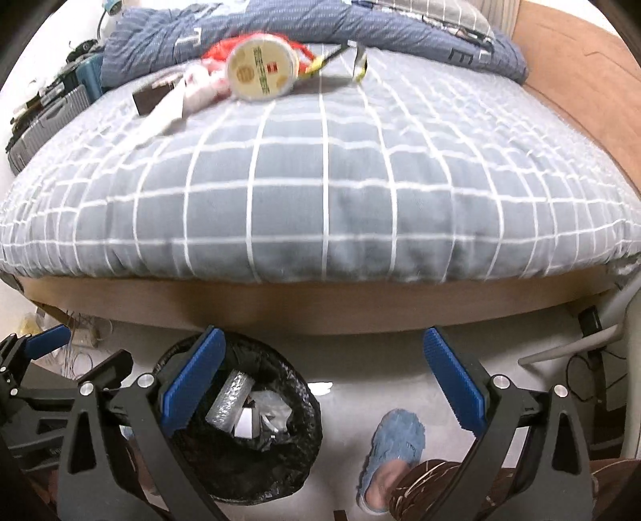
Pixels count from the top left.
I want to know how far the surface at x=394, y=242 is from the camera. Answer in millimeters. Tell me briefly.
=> Its depth is about 161 millimetres.
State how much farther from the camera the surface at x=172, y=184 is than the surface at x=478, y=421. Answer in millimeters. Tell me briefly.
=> By about 96 millimetres.
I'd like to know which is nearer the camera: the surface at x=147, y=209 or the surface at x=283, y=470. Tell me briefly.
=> It looks like the surface at x=147, y=209 is nearer.
